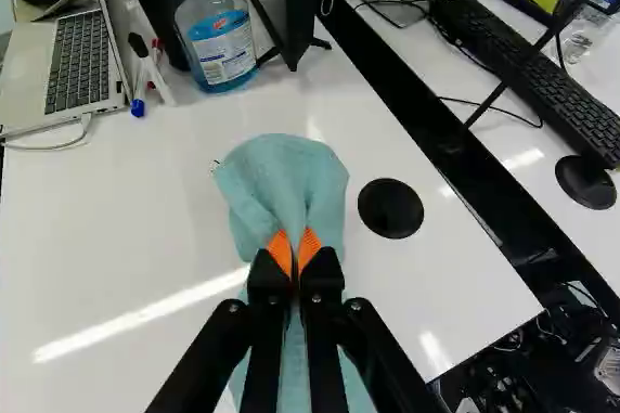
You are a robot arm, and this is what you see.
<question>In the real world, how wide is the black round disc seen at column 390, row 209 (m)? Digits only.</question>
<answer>0.088</answer>
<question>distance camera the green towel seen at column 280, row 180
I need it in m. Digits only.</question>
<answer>0.198</answer>
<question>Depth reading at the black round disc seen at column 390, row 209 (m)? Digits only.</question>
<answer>0.355</answer>
